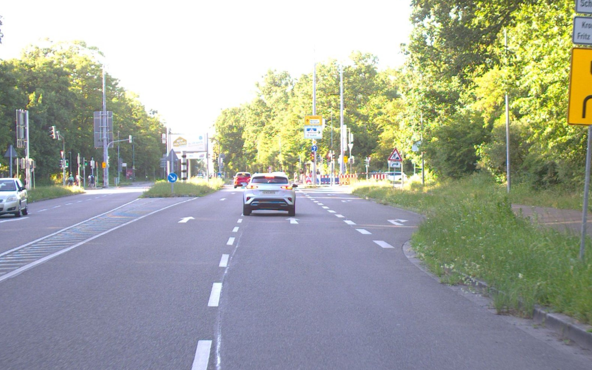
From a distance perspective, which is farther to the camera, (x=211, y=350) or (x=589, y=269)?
(x=589, y=269)

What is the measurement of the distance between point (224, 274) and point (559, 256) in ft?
20.1

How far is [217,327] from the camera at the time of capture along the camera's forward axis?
490 inches

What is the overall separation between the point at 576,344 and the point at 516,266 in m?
4.25

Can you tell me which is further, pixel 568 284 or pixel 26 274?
pixel 26 274

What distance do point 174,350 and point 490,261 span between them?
7549 mm

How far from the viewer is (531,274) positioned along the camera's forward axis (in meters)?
14.4

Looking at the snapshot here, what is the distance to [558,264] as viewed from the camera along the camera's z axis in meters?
14.0

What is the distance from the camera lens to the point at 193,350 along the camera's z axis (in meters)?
10.8

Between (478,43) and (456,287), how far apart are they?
20554mm

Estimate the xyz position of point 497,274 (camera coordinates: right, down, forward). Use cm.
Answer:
(254, 112, 1617)

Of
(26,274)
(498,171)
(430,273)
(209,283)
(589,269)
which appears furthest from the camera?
(498,171)

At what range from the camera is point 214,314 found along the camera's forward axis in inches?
536

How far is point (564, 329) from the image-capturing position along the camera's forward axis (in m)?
12.6

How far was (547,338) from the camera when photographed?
39.9 feet

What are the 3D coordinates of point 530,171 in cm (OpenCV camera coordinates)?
(1014, -59, 5548)

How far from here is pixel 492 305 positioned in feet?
49.5

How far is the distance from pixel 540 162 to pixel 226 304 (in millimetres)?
42479

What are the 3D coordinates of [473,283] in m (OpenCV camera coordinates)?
(2.48, 1.37, 17.92)

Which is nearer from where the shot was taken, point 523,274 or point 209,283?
point 523,274

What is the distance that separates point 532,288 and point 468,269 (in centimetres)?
420

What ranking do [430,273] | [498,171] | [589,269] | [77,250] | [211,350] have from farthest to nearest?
1. [498,171]
2. [77,250]
3. [430,273]
4. [589,269]
5. [211,350]

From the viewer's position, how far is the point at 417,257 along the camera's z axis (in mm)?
23493
